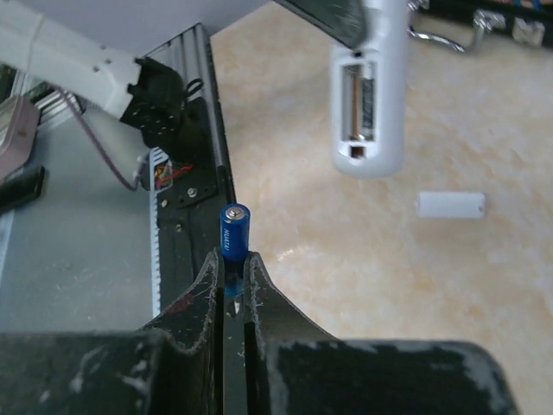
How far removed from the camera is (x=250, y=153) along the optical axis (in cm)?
52.8

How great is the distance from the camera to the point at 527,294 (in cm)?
33.2

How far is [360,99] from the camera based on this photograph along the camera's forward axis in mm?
224

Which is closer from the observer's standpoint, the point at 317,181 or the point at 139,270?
the point at 317,181

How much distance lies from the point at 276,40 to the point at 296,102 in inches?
5.81

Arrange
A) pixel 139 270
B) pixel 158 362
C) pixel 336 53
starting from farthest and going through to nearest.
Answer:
1. pixel 139 270
2. pixel 336 53
3. pixel 158 362

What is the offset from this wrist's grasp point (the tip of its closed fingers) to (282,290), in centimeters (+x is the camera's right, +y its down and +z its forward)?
(2.2, 7.2, 27.3)

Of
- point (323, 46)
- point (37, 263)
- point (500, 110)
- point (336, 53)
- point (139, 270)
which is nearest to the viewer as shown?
point (336, 53)

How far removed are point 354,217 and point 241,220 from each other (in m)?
0.32

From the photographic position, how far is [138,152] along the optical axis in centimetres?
63.0

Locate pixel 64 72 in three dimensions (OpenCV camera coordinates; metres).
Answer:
(-0.239, -0.152, 0.401)

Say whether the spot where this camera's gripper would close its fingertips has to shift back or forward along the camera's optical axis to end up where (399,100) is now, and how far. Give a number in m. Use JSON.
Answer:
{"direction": "forward", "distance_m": 0.075}

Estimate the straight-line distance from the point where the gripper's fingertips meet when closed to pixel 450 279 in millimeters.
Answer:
280

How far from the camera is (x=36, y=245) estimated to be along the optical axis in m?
0.63

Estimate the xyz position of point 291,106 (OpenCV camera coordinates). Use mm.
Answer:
(20, -143, 534)

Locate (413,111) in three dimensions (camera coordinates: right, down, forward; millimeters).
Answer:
(160, -112, 452)

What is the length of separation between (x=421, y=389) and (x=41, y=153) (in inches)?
35.55

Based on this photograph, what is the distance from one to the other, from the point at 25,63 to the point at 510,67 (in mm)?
532

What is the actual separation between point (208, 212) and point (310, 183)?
14.4 centimetres

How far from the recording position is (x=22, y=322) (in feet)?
1.84

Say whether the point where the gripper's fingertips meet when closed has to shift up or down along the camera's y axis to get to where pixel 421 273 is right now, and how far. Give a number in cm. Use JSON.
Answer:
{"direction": "down", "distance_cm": 4.3}

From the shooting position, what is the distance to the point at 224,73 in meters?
0.63

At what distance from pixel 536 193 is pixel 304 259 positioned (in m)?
0.23

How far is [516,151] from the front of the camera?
0.39 m

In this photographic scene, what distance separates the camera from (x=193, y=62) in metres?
0.67

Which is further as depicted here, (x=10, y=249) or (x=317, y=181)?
(x=10, y=249)

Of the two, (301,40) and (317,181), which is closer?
(317,181)
